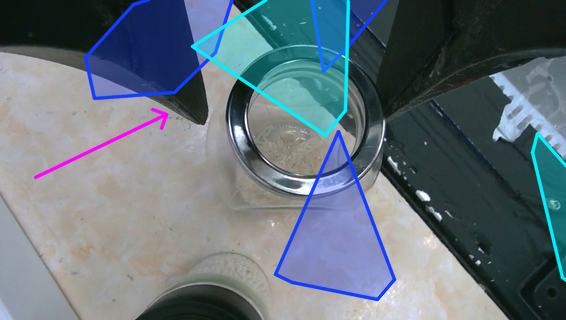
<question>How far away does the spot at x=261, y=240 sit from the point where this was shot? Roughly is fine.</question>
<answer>Roughly 21 centimeters</answer>
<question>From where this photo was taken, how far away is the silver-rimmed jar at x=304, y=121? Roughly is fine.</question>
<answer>Roughly 23 centimeters</answer>
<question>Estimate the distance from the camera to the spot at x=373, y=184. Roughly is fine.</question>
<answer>Roughly 22 centimeters</answer>
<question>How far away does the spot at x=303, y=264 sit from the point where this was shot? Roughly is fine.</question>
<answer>Roughly 21 centimeters</answer>
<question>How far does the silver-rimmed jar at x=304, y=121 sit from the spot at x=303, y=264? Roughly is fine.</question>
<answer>Roughly 11 centimeters</answer>
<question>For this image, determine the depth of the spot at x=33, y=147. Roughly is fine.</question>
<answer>Roughly 22 centimeters</answer>
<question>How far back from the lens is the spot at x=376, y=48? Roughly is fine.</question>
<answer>Roughly 24 centimeters</answer>
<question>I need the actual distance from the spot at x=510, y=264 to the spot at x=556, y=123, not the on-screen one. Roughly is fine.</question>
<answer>Roughly 12 centimeters</answer>
